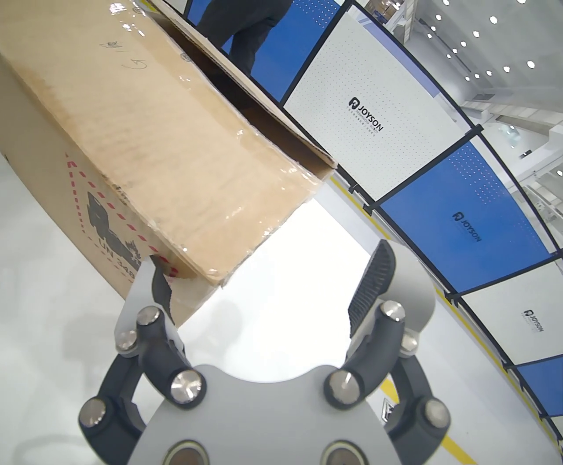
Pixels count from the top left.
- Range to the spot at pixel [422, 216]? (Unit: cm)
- 222.9 cm
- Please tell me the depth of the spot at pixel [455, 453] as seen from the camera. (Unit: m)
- 1.323 m
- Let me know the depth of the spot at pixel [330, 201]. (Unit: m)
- 1.961 m
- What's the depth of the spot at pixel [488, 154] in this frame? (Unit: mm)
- 1678 mm
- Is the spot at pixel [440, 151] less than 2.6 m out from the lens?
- Yep
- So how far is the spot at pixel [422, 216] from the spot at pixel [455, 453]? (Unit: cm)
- 197.4 cm
